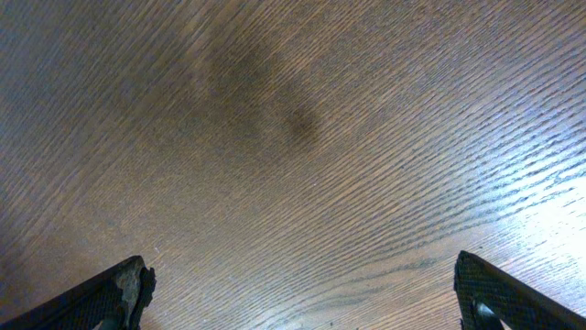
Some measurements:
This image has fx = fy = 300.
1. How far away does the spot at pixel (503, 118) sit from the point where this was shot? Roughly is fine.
145 mm
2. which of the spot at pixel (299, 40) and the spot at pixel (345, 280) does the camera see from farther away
The spot at pixel (345, 280)
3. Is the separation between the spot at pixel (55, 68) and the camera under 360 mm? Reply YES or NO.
YES
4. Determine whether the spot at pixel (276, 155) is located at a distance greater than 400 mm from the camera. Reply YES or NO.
NO
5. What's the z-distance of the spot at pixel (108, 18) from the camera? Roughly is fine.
166 mm
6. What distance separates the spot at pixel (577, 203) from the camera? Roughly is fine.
151 mm
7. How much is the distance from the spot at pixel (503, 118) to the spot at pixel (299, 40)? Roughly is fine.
108 mm
